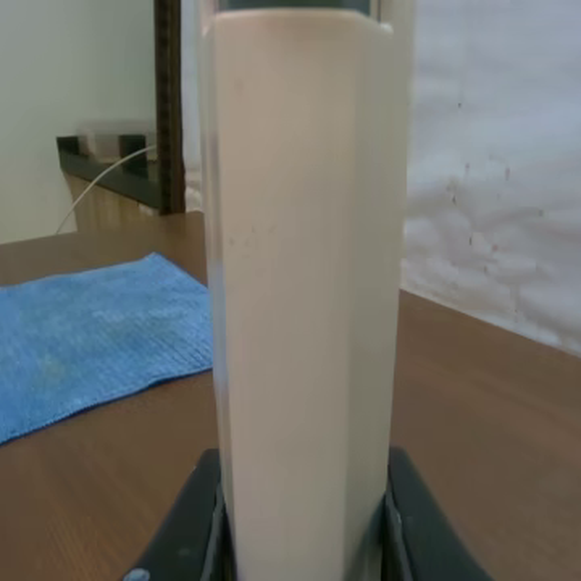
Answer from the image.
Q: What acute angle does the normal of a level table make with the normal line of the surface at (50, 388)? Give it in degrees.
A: around 1°
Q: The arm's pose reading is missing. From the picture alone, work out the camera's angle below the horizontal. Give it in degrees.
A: around 23°
